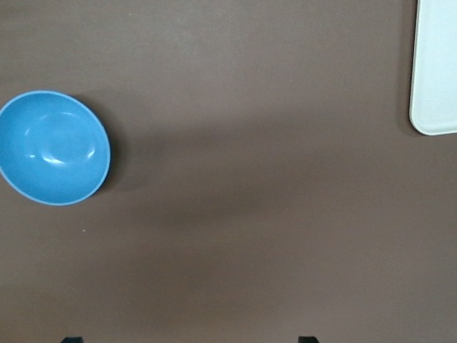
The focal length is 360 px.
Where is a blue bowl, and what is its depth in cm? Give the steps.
Pixel: (50, 147)
Edge pixels: (12, 186), (89, 109)
Size in the image = √((89 - 12)² + (186 - 109)²) = 109 px
Real size ≈ 13.2 cm
Depth = focal length · real size / size in the image = 360 · 13.2 / 109 = 43.6 cm
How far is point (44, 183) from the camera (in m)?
0.459
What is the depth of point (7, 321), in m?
0.559
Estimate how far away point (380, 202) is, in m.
0.518
